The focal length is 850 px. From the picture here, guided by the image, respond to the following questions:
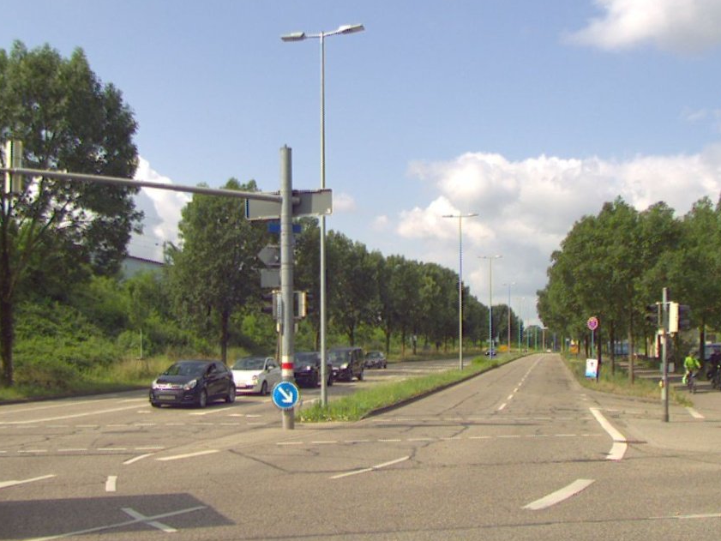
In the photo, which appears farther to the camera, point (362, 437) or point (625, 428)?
point (625, 428)

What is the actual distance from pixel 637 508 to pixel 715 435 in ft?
34.1

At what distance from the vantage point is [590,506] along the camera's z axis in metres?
9.65

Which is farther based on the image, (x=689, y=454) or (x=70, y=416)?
(x=70, y=416)

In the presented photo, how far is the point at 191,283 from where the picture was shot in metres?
52.8

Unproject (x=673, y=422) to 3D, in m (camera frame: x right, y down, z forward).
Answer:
(8.06, 3.83, 22.95)

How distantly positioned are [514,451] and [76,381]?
92.2ft

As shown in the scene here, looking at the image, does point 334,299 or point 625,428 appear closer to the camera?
point 625,428

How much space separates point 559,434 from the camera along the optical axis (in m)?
18.7

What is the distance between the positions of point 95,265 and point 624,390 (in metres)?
22.9

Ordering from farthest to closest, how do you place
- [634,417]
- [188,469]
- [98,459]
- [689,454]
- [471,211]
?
[471,211] > [634,417] > [689,454] > [98,459] > [188,469]

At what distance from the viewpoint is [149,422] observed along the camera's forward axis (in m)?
20.5

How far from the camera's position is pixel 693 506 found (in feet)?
32.0

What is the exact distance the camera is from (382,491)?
1048 centimetres

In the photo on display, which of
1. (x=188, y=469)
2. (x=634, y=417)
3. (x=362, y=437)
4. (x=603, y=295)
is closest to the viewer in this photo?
(x=188, y=469)

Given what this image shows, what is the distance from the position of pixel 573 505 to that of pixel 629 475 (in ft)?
10.4

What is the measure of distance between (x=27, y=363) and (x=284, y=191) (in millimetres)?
22481

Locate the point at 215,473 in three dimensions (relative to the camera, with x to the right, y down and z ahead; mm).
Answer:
(-2131, 2849, 12116)

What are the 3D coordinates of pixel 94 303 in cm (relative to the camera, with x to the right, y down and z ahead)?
(-1801, 203, 5599)

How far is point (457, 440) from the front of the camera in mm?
17226

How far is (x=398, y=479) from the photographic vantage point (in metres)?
11.7

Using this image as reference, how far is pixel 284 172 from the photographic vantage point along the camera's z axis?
1978 centimetres

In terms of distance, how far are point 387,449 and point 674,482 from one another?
518cm
